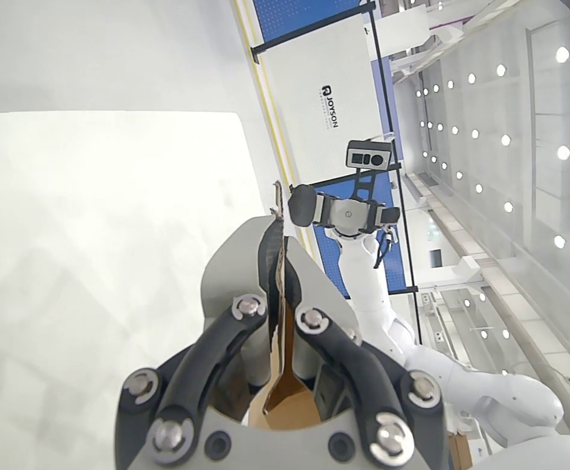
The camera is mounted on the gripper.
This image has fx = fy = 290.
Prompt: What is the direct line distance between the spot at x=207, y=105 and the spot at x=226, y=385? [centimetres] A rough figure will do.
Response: It's about 200 cm.

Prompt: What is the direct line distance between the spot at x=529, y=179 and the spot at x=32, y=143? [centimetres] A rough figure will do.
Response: It's about 642 cm.

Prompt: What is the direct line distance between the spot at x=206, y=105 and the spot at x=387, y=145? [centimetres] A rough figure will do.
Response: It's about 166 cm.

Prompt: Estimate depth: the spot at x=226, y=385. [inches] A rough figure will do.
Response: That's 3 in.

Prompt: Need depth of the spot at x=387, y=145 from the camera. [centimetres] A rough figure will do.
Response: 44 cm or so.

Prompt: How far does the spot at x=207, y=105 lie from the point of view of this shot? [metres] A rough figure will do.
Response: It's roughly 1.82 m from the lens.

